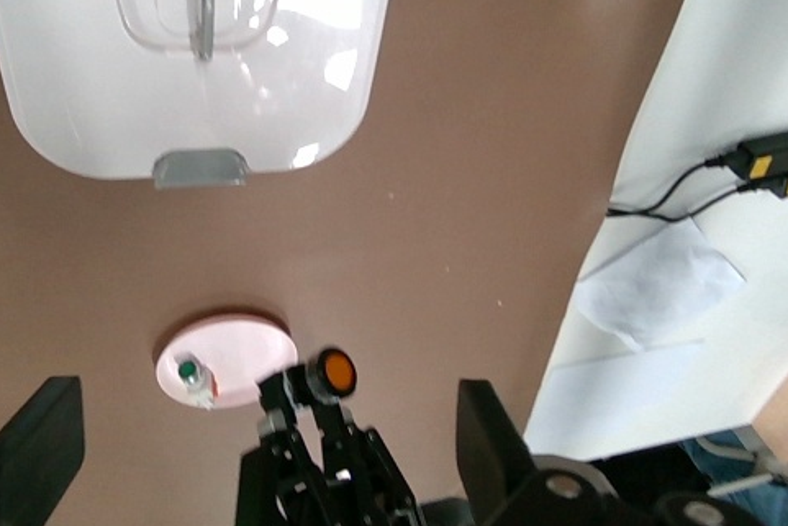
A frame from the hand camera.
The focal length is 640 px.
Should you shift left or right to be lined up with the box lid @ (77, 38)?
left

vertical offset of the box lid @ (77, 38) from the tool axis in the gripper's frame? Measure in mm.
up by 123 mm

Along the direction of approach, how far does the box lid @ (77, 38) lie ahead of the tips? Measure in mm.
~221 mm

